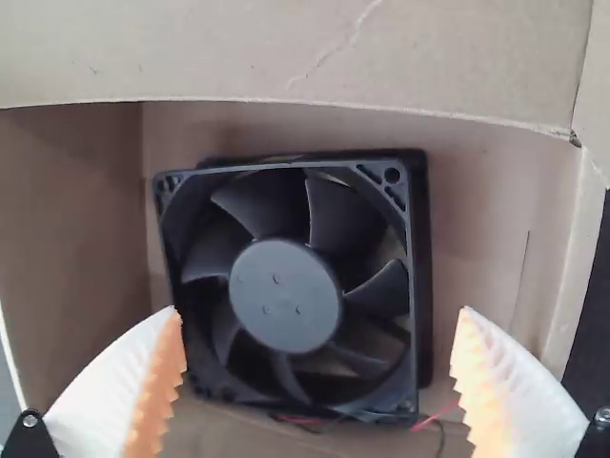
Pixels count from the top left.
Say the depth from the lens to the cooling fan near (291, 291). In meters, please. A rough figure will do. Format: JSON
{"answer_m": 0.18}
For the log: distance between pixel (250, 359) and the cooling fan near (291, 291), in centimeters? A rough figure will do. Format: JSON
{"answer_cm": 5}
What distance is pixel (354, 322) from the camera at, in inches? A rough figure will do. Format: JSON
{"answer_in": 7}
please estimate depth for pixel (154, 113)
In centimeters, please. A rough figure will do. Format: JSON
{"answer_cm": 21}
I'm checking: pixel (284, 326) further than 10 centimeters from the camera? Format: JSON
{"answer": true}
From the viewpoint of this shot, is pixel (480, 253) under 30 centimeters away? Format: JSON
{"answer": true}
